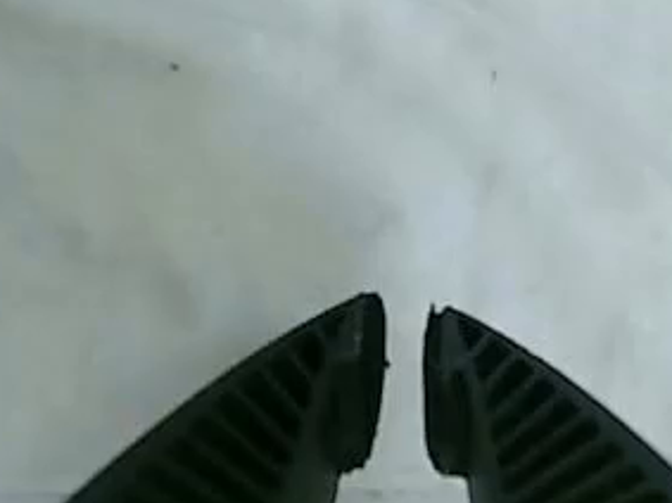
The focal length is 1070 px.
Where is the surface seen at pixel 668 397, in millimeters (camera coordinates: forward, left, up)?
(164, -52, -23)

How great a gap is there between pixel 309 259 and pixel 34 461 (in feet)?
0.17

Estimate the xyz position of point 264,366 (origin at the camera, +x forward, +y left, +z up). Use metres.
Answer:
(0.122, 0.008, -0.013)

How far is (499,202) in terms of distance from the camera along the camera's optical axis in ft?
0.52

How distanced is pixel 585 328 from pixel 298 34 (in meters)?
0.06

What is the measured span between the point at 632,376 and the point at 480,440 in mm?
58

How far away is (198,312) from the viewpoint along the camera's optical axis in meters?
0.16

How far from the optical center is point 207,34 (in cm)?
15.1

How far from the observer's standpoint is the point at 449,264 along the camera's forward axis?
0.16 metres

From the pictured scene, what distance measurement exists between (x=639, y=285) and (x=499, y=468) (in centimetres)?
6.2

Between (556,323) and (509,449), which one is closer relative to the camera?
(509,449)

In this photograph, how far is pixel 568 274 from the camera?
0.522ft

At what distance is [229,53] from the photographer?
15.2 cm

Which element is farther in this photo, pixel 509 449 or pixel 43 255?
pixel 43 255

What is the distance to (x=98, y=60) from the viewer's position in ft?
0.50

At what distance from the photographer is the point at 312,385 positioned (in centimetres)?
12.1

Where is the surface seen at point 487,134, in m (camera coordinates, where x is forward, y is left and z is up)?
(0.155, -0.022, 0.017)

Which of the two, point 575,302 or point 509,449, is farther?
point 575,302

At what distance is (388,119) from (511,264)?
0.03m

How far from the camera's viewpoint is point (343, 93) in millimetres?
153
